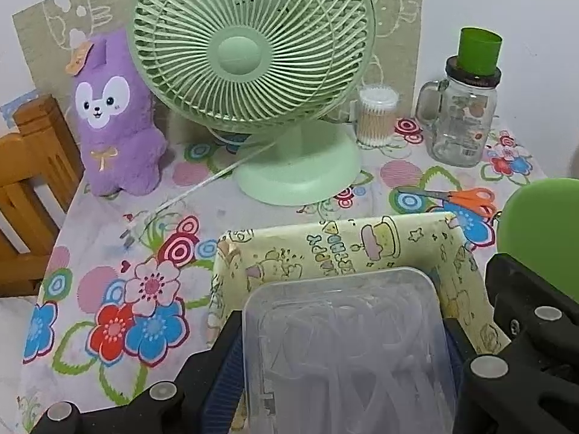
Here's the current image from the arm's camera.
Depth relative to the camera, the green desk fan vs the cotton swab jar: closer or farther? closer
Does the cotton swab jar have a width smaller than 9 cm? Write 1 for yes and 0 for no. 1
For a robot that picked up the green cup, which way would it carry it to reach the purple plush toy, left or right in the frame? left
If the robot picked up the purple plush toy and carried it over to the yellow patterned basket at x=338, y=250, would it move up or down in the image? down
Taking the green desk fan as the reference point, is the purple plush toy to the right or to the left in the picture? left
